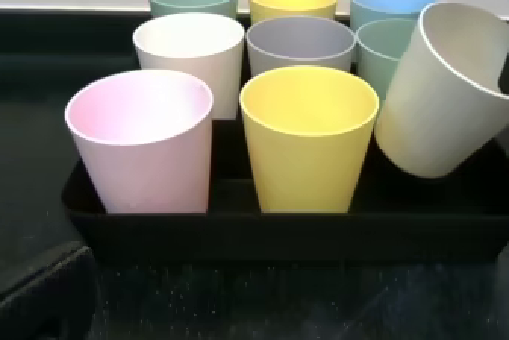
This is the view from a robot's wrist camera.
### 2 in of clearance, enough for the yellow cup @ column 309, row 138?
No

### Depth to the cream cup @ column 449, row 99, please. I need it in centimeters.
23.7 cm

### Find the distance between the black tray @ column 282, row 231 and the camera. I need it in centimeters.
27.3 cm

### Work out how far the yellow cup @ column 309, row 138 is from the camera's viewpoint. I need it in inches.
9.7 in

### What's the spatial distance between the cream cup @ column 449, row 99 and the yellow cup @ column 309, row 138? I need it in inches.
2.8 in

